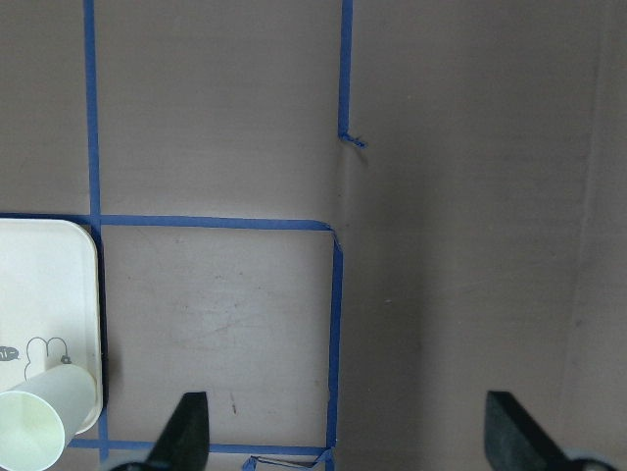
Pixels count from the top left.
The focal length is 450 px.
Input: By how much, and which way, is the IKEA cup @ (44, 437) off to the side of the gripper?
Output: Something like 27.3 cm to the left.
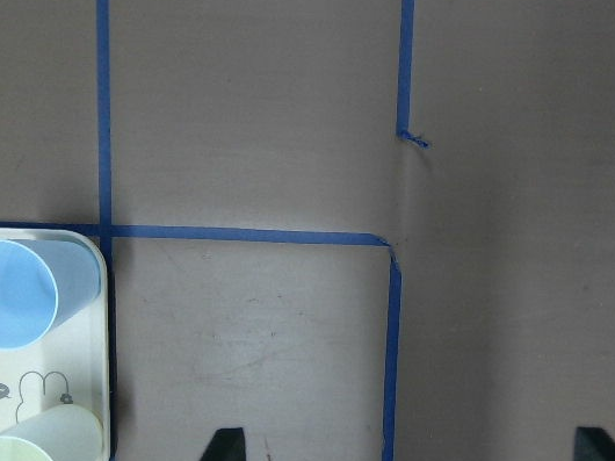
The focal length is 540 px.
Input: By how much, and which way, is the IKEA cup @ (43, 297) off to the side of the gripper?
Output: Something like 28.5 cm to the left.
